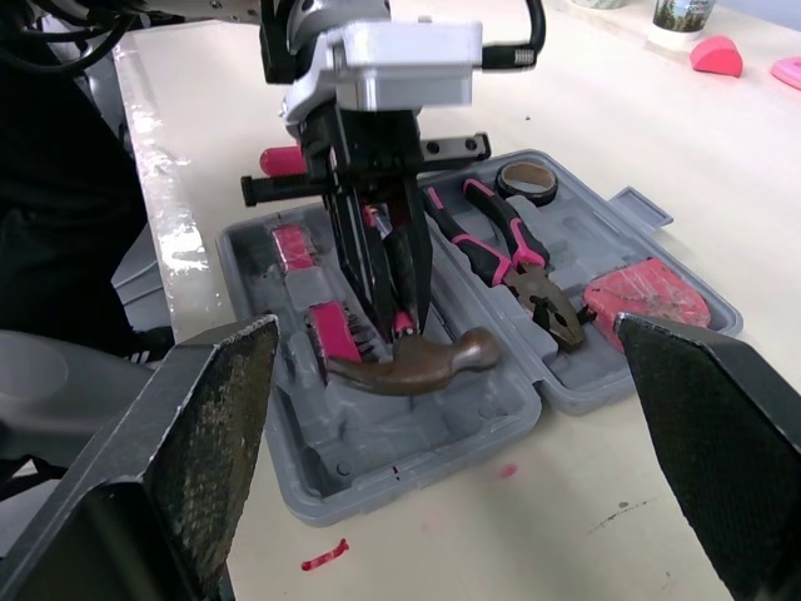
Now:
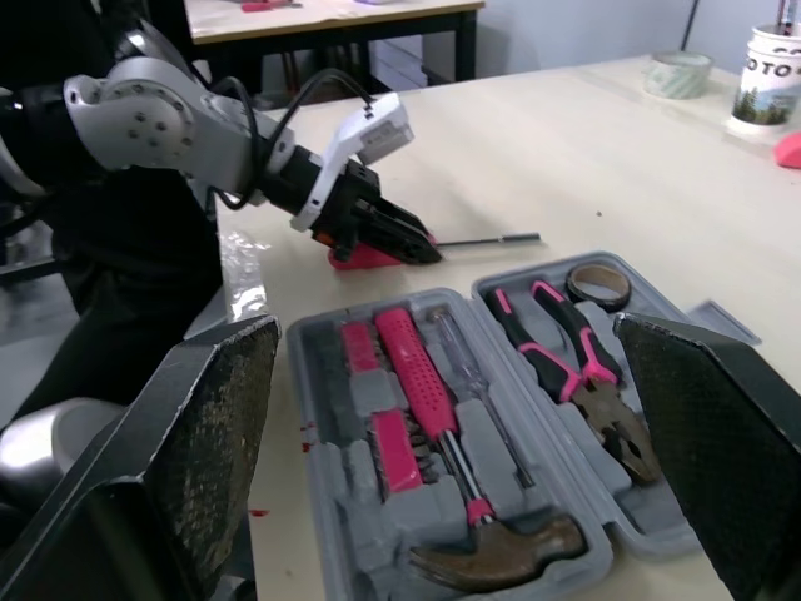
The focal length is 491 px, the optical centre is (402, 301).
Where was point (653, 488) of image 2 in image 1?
[579, 353]
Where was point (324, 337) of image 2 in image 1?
[256, 244]
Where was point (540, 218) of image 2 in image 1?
[470, 121]
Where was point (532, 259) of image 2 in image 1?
hidden
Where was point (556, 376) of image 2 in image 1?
[488, 262]
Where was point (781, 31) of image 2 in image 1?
out of view
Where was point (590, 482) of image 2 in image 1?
[520, 350]
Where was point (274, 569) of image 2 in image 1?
hidden
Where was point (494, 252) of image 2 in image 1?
hidden
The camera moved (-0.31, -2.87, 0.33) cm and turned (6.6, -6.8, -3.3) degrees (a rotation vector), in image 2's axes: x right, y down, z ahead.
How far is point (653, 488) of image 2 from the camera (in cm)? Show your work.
Same point in image 1: (579, 353)
Lens distortion: small
With the camera's turn undone = (579, 353) rotated by (-6.6, 6.8, 3.3) degrees = (647, 428)
Parallax in y = 428 − 488 = -60 px
Pixels from centre = 428 − 301 = 127 px
Depth = (focal length × move down − pixels from centre × move ahead) ÷ parallax = (491 × (-2.87) − 127 × 0.33) ÷ (-60) = (-1409.17 − 41.91) ÷ (-60) = -1451.08 ÷ (-60) = 24.2 cm
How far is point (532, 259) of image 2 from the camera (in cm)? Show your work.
Same point in image 1: hidden, so can't triangulate
Depth by eye ≈ 38.9 cm
